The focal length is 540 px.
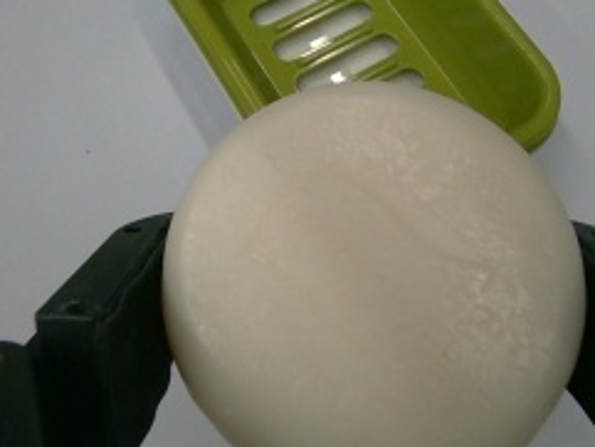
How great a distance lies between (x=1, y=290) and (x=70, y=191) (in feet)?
0.133

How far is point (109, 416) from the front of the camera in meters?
0.066

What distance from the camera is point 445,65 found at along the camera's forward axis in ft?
0.626

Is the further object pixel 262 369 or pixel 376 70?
pixel 376 70

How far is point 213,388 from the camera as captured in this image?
0.240ft

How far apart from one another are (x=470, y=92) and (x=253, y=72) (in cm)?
7.8

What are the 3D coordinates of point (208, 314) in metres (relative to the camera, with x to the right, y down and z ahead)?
(-0.012, 0.012, 0.073)

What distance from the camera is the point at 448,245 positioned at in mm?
72

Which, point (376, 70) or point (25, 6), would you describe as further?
point (25, 6)

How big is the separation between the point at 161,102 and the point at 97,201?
0.044 metres

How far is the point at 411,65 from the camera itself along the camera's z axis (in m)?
0.194

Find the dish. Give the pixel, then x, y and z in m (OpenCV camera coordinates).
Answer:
(356,16), at (0.023, -0.079, 0.202)

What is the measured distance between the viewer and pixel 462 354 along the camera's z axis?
7.0 centimetres

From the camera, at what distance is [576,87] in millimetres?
205

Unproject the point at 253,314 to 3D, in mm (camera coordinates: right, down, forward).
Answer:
(-6, 12, 72)

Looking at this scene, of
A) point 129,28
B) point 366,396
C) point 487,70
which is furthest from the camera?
point 129,28

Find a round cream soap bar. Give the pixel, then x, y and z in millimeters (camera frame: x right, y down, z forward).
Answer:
(371, 292), at (10, 9, 72)

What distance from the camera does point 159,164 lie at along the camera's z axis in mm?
196

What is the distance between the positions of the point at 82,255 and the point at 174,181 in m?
0.041
